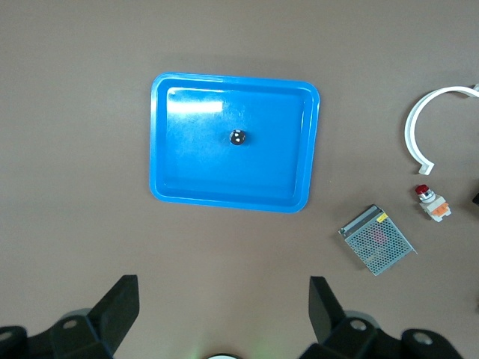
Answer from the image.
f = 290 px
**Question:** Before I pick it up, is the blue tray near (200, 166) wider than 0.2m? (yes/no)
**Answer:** Yes.

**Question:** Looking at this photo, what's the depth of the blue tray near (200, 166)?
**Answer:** 0.626m.

